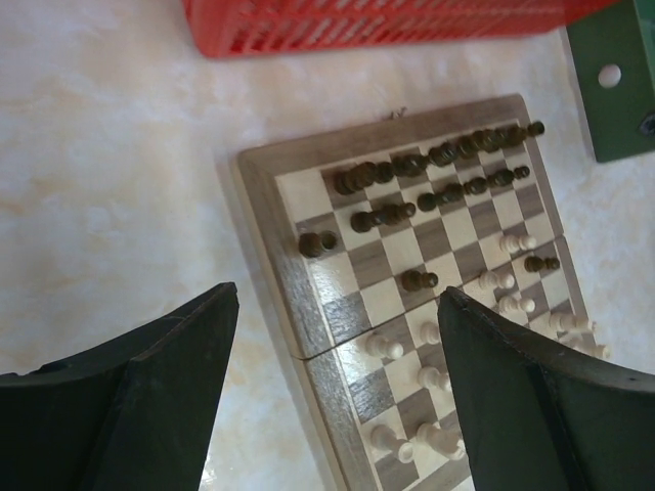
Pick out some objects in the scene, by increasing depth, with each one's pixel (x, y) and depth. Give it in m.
red plastic basket: [219, 28]; 0.232 m
dark brown chess piece: [356, 179]; 0.262 m
dark brown chess piece: [312, 244]; 0.265 m
dark brown chess piece: [445, 154]; 0.274 m
white chess piece: [377, 346]; 0.277 m
white chess piece: [383, 438]; 0.278 m
white chess piece: [447, 444]; 0.280 m
wooden chessboard: [352, 306]; 0.281 m
dark brown chess piece: [384, 171]; 0.289 m
white chess piece: [429, 376]; 0.294 m
dark brown chess piece: [413, 280]; 0.295 m
dark brown chess piece: [478, 185]; 0.310 m
white chess piece: [488, 279]; 0.326 m
white chess piece: [508, 304]; 0.334 m
dark brown chess piece: [535, 129]; 0.339 m
white chess piece: [509, 243]; 0.343 m
dark brown chess piece: [533, 263]; 0.354 m
white chess piece: [570, 323]; 0.380 m
green box: [622, 34]; 0.418 m

